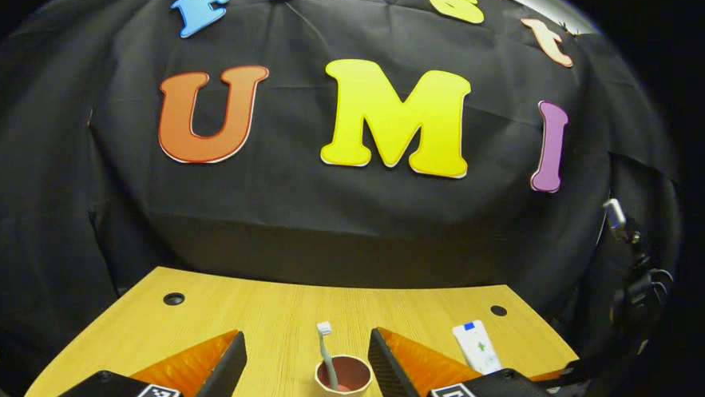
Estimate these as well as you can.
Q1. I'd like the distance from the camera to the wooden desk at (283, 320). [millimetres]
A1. About 425 millimetres.

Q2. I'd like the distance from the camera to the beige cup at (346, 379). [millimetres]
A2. About 264 millimetres.

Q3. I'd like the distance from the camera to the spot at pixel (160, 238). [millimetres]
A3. About 512 millimetres.

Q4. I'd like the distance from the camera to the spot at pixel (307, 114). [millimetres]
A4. About 528 millimetres.

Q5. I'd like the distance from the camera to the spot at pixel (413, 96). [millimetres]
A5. About 532 millimetres.

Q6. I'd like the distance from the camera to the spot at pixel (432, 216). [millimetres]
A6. About 570 millimetres.

